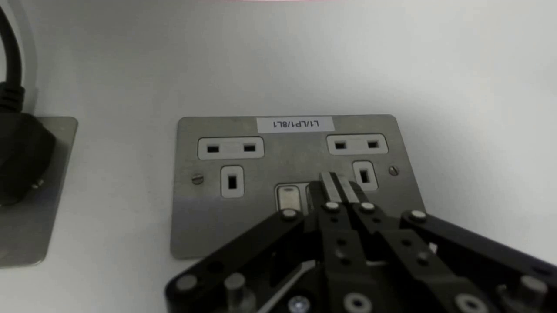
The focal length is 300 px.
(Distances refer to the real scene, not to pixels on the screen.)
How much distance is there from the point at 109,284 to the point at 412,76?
238mm

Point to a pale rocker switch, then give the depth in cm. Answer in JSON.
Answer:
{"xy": [288, 198], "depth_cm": 17.3}

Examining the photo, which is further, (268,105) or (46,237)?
(268,105)

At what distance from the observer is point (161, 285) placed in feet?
0.482

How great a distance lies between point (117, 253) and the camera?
151 mm

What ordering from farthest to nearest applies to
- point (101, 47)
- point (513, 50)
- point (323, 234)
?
point (513, 50) > point (101, 47) > point (323, 234)

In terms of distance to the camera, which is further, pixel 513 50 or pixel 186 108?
pixel 513 50

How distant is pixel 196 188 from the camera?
6.71 inches

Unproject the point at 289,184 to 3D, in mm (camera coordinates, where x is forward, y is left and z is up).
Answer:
(177, -9, -17)

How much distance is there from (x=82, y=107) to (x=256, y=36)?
13.0cm

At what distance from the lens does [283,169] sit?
0.595 feet

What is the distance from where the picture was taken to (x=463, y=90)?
8.93 inches

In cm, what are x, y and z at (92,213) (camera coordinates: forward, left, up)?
(15.9, 9.6, -3.1)

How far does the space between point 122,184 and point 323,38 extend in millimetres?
179

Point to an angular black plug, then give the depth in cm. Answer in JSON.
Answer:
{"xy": [21, 154], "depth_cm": 14.8}

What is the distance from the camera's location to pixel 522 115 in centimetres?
22.1

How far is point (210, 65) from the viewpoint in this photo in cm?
21.2

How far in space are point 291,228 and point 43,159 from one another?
0.143 m

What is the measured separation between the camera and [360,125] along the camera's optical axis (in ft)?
0.663

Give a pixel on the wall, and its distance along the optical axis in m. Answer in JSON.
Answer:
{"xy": [456, 65], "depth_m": 0.238}

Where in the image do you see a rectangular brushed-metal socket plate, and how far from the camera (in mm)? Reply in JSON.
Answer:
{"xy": [294, 163], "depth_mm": 184}
